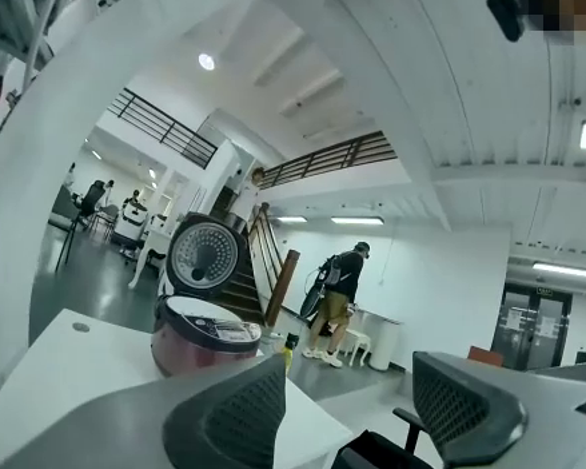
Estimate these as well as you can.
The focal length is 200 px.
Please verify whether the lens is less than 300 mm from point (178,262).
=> No.
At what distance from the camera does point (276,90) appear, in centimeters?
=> 530.8 cm.
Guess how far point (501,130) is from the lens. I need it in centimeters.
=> 105.0 cm.
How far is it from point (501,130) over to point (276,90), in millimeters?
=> 5744 mm.
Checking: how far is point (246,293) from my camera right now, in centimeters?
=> 338.8 cm.
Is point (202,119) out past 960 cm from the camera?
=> No.
